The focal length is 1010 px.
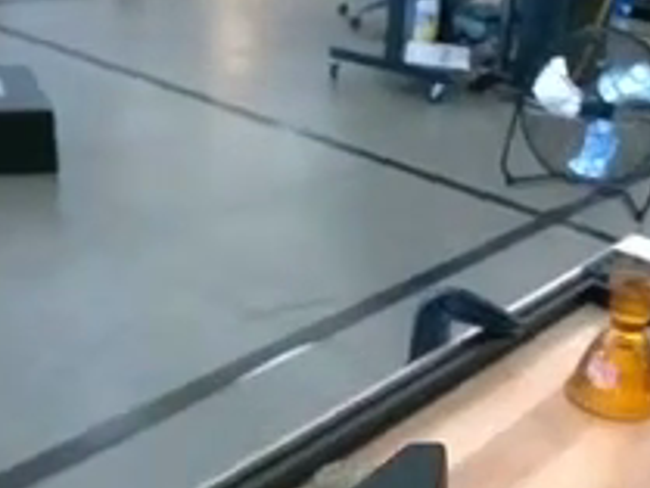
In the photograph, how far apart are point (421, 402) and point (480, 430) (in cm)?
4.9

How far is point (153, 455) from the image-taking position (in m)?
2.227

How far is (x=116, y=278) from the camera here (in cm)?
299.0

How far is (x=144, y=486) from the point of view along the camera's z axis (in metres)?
2.124

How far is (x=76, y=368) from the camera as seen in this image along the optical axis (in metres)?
2.546

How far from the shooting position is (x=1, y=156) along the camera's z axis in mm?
3665

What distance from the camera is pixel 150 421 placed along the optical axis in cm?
233.3

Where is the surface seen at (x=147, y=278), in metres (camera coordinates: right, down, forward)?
(-0.490, 0.103, 2.994)

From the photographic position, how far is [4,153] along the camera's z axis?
3.665m

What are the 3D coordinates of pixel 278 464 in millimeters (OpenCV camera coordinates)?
(-25, 128, 590)

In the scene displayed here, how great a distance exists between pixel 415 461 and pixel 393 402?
0.577m

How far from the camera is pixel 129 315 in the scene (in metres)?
2.797

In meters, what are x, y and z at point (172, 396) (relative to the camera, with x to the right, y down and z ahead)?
(-0.346, 0.360, 2.428)

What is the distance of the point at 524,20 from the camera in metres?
4.673
